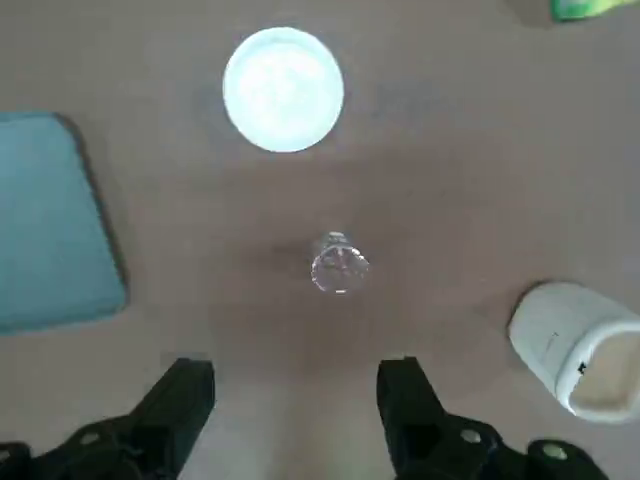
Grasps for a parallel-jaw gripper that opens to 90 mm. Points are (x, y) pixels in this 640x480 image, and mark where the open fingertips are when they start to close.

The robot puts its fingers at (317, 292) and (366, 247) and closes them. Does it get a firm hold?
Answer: Yes

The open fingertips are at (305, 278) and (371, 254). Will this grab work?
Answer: Yes

